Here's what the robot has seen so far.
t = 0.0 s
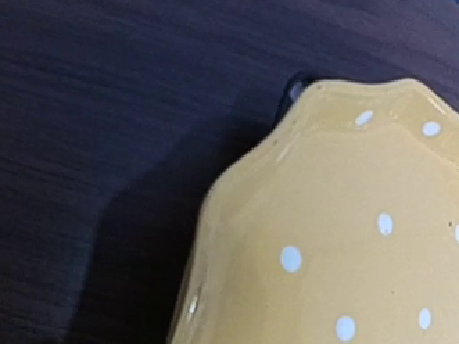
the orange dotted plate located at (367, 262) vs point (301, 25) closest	The orange dotted plate located at (367, 262).
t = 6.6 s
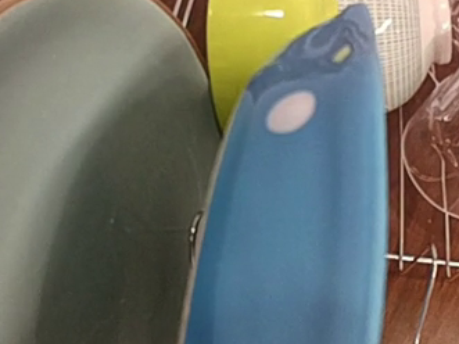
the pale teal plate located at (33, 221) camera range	4.7 inches.
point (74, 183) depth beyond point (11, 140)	1.1 inches.
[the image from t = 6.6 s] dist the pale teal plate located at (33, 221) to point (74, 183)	0.8 inches.
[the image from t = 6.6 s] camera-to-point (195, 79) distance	7.3 inches.
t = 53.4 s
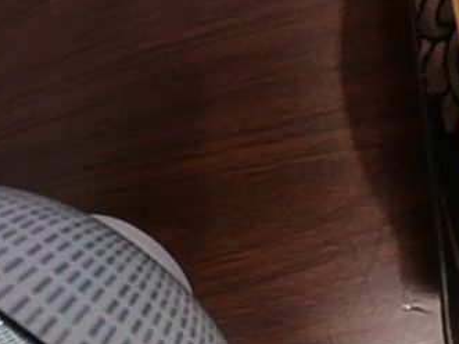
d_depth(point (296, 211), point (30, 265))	3.8 inches.
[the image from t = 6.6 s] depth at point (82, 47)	5.0 inches.
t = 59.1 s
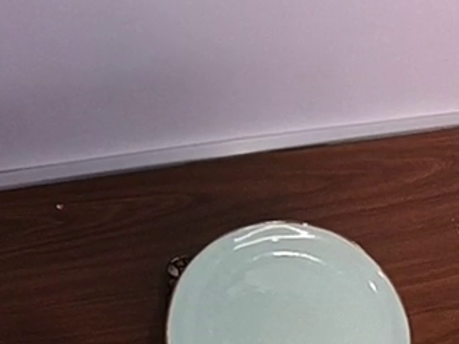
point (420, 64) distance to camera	20.5 inches.
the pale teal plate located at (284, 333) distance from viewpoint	14.1 inches.
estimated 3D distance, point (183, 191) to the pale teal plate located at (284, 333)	7.9 inches.
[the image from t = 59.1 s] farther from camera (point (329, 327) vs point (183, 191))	Point (183, 191).
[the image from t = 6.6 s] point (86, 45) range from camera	5.0 inches.
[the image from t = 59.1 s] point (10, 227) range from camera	17.9 inches.
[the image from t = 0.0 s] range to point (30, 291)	5.3 inches.
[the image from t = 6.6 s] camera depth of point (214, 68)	7.5 inches.
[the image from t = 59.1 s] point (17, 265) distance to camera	17.0 inches.
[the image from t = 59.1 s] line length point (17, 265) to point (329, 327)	12.0 inches.
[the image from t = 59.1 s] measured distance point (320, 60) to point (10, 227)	14.8 inches.
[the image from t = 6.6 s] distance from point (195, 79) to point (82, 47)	2.5 inches.
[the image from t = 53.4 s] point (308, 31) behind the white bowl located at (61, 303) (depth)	3.4 inches.
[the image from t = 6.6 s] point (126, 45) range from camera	5.7 inches.
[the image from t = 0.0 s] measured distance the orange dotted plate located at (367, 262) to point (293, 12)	4.7 inches.
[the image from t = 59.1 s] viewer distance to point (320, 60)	19.1 inches.
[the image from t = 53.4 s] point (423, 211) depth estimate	6.0 inches.
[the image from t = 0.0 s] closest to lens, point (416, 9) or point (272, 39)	Point (272, 39).
